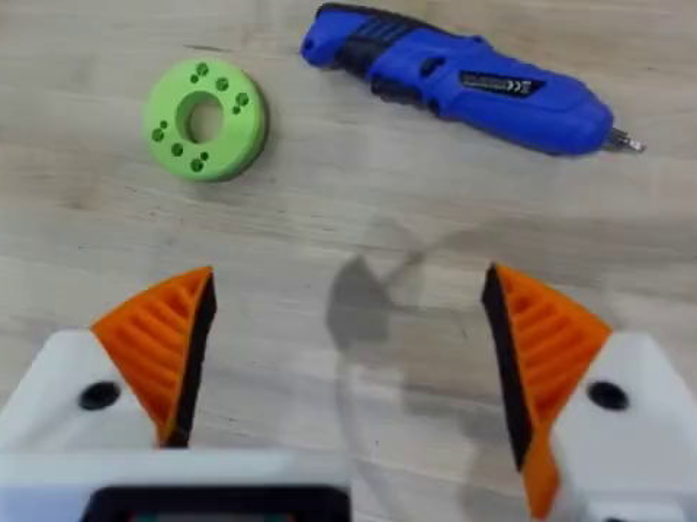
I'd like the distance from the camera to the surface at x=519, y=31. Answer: 36.2 centimeters
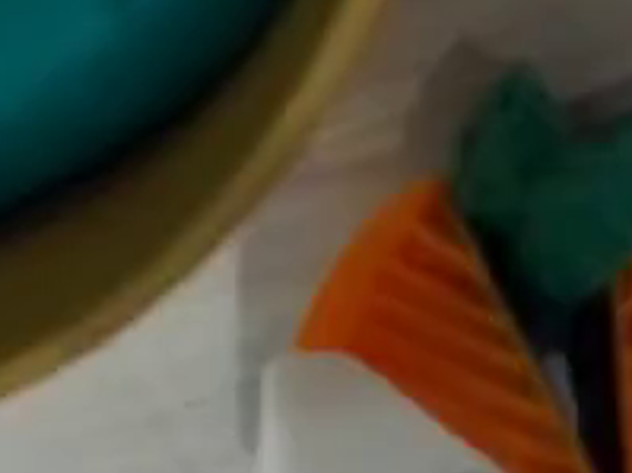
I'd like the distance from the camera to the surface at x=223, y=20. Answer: 11.5 centimeters
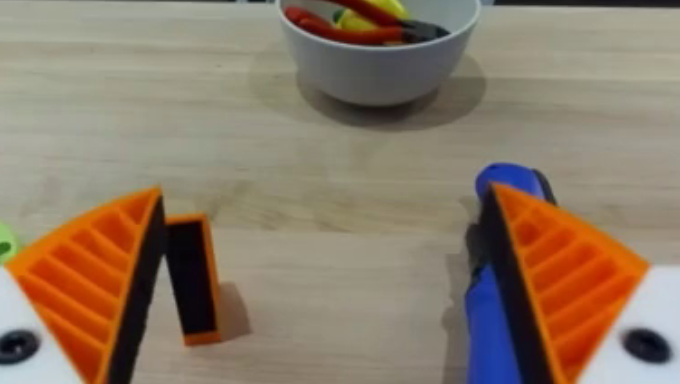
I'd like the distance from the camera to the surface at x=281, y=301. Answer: 36.4 centimeters
